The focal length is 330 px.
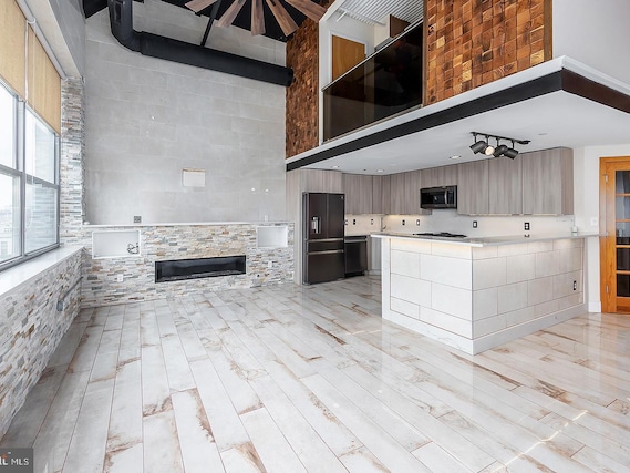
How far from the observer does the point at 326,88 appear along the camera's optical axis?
5729 mm

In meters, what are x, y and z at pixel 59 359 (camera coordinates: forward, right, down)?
(3.21, -2.50, 1.20)

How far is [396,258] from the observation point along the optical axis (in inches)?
170

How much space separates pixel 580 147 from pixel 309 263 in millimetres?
4723

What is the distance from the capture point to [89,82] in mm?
5348

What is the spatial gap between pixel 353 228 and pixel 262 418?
6003 millimetres

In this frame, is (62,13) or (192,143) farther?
(192,143)

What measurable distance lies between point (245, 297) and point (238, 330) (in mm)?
1697

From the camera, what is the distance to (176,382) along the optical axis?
277 centimetres

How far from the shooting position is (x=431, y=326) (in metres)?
3.81

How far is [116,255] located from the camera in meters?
5.52

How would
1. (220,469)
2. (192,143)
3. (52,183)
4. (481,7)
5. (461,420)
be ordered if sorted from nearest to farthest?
(220,469) < (461,420) < (481,7) < (52,183) < (192,143)

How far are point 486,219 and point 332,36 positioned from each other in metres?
4.30

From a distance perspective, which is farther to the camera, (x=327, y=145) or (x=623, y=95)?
(x=327, y=145)

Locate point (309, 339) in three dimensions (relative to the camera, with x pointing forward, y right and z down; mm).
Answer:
(3747, -63, 1162)

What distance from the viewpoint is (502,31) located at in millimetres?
2863

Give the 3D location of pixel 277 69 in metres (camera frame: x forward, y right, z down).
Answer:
(6.75, -0.77, -3.40)

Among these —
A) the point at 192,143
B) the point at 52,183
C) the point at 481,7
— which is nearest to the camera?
the point at 481,7

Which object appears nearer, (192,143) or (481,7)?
(481,7)

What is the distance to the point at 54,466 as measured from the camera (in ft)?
5.95

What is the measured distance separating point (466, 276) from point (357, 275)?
13.8 ft

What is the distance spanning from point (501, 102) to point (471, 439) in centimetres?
272

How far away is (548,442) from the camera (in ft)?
6.68
